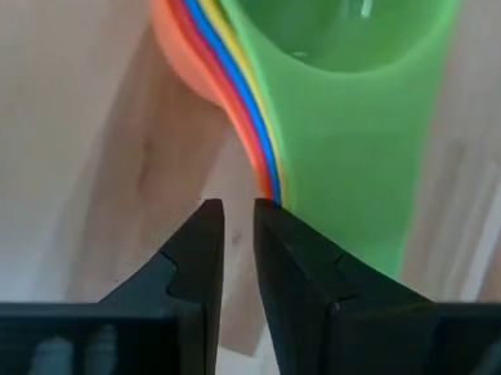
The distance between the lens and the stacked handles located at column 268, row 174 is 0.10 m.
In this camera frame, the fingers aim at the stacked handles located at column 268, row 174 once they move up.
